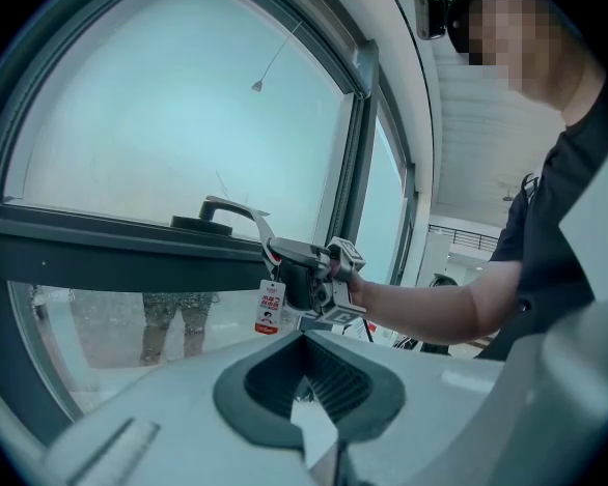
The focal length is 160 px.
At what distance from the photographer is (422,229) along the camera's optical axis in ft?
8.067

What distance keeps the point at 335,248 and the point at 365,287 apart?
0.301 feet

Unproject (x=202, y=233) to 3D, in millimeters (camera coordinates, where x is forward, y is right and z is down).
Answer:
(255, -184, -19)

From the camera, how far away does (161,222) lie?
0.220 m

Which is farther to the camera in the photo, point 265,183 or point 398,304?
point 265,183

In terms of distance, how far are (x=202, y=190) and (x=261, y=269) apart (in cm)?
21.0

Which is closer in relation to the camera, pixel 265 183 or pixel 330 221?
pixel 265 183

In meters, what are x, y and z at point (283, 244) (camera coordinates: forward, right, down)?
(0.236, -0.031, 0.001)

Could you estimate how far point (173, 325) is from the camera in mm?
263

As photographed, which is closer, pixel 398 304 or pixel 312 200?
pixel 398 304

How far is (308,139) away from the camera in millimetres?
467

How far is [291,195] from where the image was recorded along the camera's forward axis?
0.455m

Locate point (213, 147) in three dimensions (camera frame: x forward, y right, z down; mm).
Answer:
(271, -186, -201)

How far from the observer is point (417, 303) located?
0.749ft

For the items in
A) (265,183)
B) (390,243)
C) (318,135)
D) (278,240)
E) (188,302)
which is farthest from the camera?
(390,243)

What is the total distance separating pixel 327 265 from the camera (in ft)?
0.827

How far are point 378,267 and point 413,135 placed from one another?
153.1 cm

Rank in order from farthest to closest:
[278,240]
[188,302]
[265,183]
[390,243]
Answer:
[390,243] > [265,183] > [188,302] > [278,240]

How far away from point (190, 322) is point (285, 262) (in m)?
0.291

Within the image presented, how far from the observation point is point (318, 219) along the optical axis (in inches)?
22.33

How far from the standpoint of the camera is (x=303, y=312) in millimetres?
240

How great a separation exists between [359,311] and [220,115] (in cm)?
46.9

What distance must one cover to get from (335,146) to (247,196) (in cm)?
42.2
